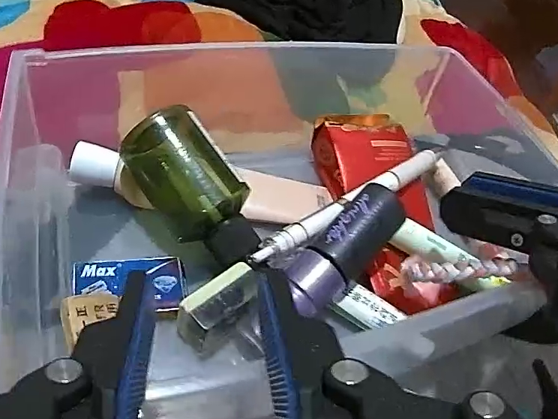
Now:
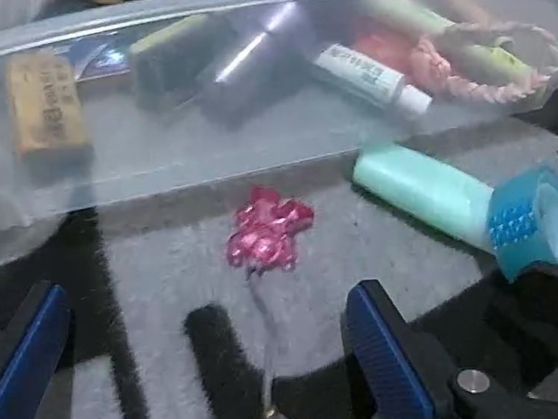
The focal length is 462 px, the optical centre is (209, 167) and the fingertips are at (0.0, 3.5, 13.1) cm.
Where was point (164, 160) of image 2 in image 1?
[207, 399]
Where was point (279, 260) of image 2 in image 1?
out of view
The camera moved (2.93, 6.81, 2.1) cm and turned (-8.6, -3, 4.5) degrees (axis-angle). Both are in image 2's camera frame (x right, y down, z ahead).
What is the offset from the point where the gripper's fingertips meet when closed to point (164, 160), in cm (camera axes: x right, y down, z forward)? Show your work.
In image 1: (207, 399)
Lens distortion: too large to triangulate
Estimated depth ~ 13.6 cm
Right of the camera = (x - centre x) * depth / focal length = (164 - 209) * 13.6 / 462 = -1.3 cm
Down from the camera = (y - centre y) * depth / focal length = (160 - 167) * 13.6 / 462 = -0.2 cm
From the fingertips = (right, down, depth) - fingertips = (-1.3, -0.2, 13.6) - (0.0, 3.5, 13.1) = (-1.3, -3.7, 0.5) cm
Between the fingers? no
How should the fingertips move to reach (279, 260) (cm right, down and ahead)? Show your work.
In image 1: out of view, so can't triangulate
Estimated depth ~ 13.7 cm
Right of the camera = (x - centre x) * depth / focal length = (279 - 209) * 13.7 / 462 = 2.1 cm
Down from the camera = (y - centre y) * depth / focal length = (260 - 167) * 13.7 / 462 = 2.8 cm
From the fingertips = (right, down, depth) - fingertips = (2.1, 2.8, 13.7) - (0.0, 3.5, 13.1) = (2.1, -0.7, 0.6) cm
Between the fingers? maybe
